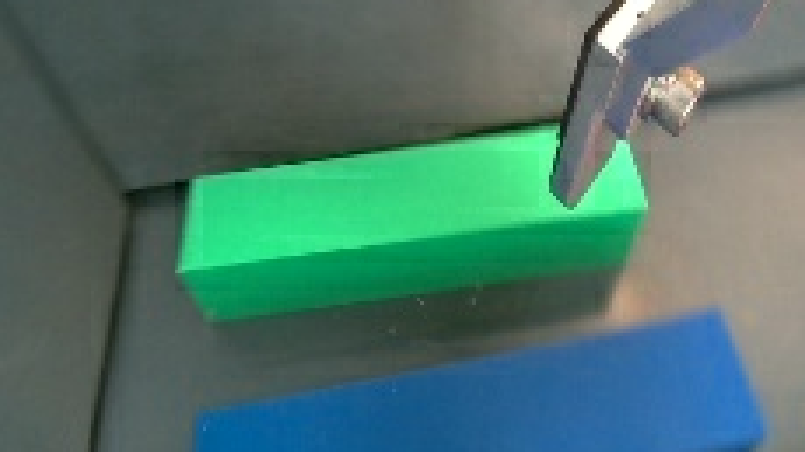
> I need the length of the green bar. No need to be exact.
198 millimetres
